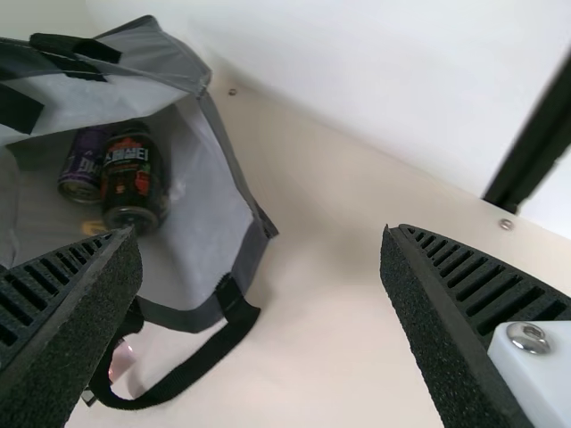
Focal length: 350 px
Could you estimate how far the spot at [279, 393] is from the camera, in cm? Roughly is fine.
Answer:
It's 32 centimetres away.
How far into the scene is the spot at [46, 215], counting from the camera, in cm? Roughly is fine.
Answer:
Looks like 43 centimetres.
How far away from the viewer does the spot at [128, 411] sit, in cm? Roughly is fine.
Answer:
I'd estimate 33 centimetres.
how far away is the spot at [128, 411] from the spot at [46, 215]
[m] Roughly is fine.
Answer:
About 0.25 metres.
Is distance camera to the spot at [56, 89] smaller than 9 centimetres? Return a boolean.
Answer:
false
